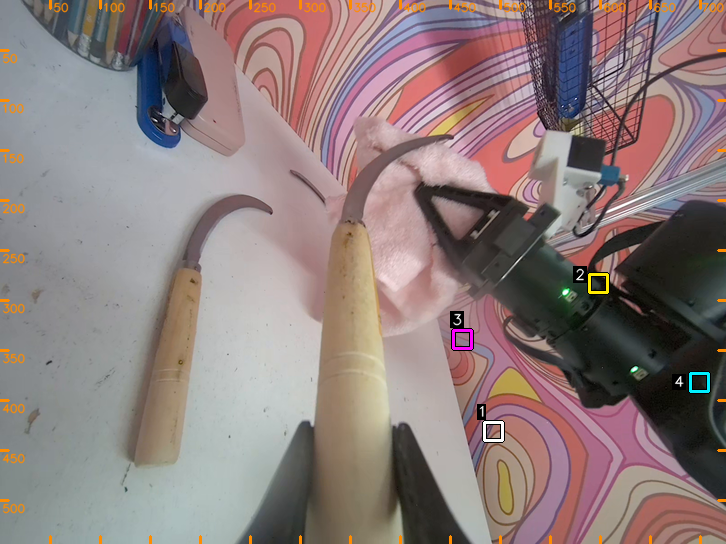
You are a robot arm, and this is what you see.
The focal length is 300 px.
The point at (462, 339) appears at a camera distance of 906 millimetres.
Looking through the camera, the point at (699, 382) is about 195 millimetres away.
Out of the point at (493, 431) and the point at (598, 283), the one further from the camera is the point at (493, 431).
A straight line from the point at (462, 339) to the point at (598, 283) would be 707 millimetres long.
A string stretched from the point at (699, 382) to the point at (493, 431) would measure 650 millimetres.
